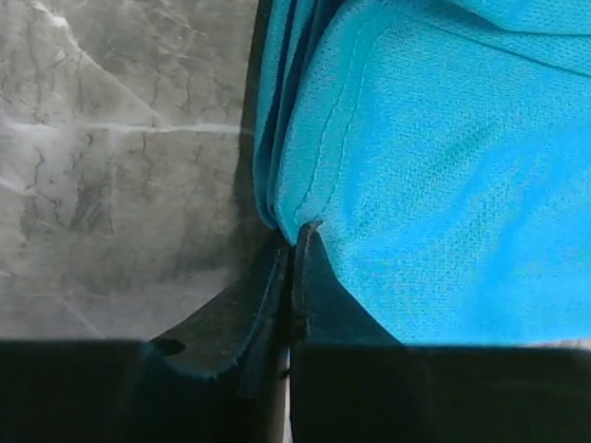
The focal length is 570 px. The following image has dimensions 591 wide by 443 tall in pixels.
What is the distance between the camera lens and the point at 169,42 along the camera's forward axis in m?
0.121

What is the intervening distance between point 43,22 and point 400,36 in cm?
8.0

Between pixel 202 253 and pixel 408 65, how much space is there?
0.071m

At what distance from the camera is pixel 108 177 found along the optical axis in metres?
0.129

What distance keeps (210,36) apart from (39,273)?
0.067m

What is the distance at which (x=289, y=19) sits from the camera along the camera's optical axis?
125 mm

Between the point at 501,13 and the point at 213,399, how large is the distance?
12.2 centimetres

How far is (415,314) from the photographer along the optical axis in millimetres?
176

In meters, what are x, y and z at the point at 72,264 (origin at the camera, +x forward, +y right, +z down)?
(0.135, -0.052, 0.010)

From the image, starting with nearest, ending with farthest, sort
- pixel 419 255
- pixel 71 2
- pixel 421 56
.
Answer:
pixel 71 2 < pixel 421 56 < pixel 419 255

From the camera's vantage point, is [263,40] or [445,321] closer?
[263,40]

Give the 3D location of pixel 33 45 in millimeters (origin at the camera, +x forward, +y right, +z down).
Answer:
(112, -53, -36)

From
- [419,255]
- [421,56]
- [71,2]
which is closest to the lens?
[71,2]

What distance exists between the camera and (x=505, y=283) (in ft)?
0.608

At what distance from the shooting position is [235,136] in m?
0.136

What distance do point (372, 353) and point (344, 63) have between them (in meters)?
0.106

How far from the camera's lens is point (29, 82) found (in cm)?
11.5

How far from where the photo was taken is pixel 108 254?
137 mm

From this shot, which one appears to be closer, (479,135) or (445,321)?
(479,135)

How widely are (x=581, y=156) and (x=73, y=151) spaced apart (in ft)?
0.482

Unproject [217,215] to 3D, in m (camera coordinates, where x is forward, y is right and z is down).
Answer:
(0.143, -0.020, -0.002)

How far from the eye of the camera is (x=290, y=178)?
13.7 cm
